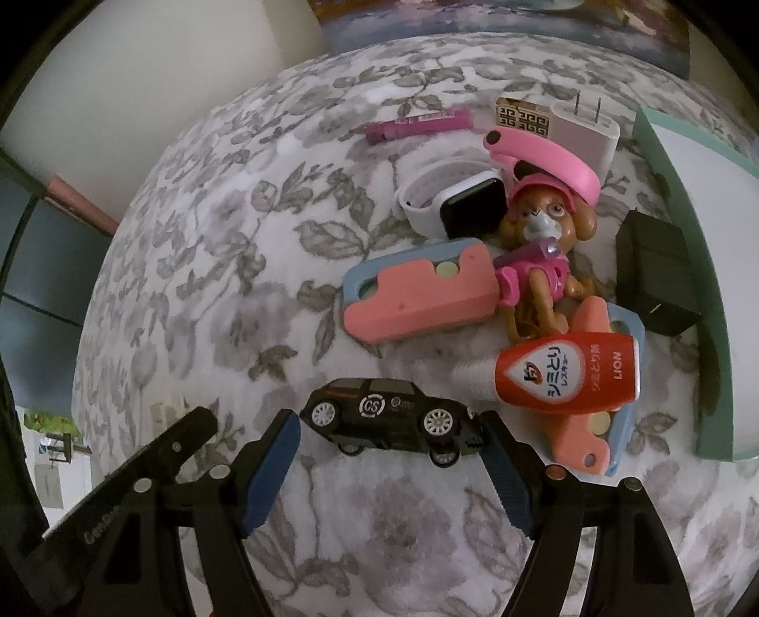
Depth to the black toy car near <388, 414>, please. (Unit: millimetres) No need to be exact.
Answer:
102 millimeters, roughly.
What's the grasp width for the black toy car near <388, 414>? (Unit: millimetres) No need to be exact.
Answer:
27 millimeters, roughly.
